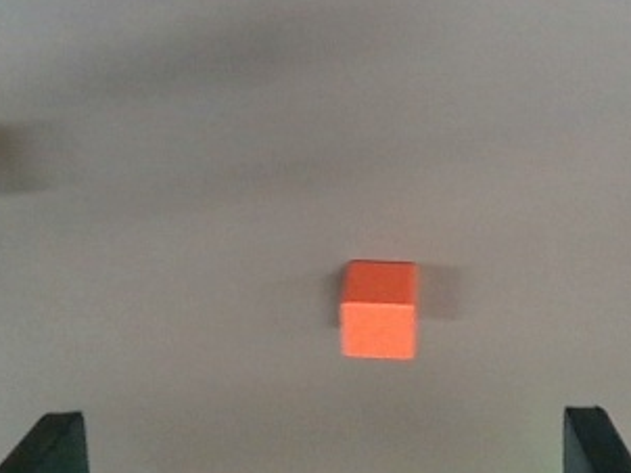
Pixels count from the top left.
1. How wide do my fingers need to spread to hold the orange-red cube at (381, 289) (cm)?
Close to 5.2 cm.
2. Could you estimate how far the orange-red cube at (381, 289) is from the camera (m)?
It's 0.574 m away.
